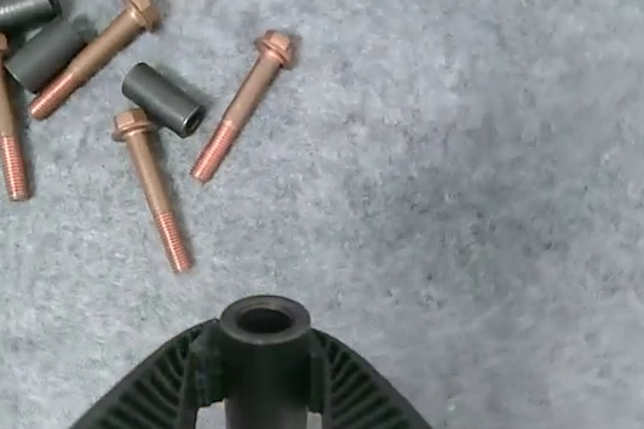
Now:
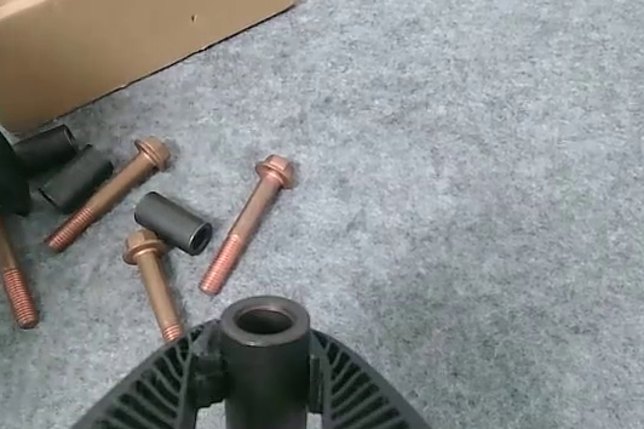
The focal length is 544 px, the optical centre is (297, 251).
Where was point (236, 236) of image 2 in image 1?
[230, 123]
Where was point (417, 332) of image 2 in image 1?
[399, 235]
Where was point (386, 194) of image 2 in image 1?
[390, 84]
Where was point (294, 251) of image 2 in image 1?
[289, 140]
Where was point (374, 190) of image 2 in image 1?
[378, 79]
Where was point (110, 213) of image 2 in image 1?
[94, 78]
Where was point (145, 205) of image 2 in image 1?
[134, 79]
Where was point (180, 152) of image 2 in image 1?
[171, 7]
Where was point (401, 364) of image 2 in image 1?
[380, 265]
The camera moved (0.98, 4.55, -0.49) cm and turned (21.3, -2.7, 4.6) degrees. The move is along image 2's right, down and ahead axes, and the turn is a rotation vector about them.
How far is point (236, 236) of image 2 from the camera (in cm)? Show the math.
In image 1: (230, 123)
Lens distortion: small
Without the rotation = (230, 123) rotated by (-21.3, 2.7, -4.6) degrees = (255, 333)
Disparity in y = 333 − 236 = 97 px
Pixels from centre = 333 − 251 = 82 px
Depth = (focal length × move down − pixels from centre × move ahead) ÷ disparity = (544 × 4.55 − 82 × (-0.49)) ÷ 97 = (2475.2 − (-40.18)) ÷ 97 = 2515.38 ÷ 97 = 25.9 cm
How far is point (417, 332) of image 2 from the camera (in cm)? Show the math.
In image 1: (399, 235)
Lens distortion: small
Without the rotation = (399, 235) rotated by (-21.3, 2.7, -4.6) degrees = (440, 435)
Disparity in y = 435 − 332 = 103 px
Pixels from centre = 435 − 251 = 184 px
Depth = (focal length × move down − pixels from centre × move ahead) ÷ disparity = (544 × 4.55 − 184 × (-0.49)) ÷ 103 = (2475.2 − (-90.16)) ÷ 103 = 2565.36 ÷ 103 = 24.9 cm
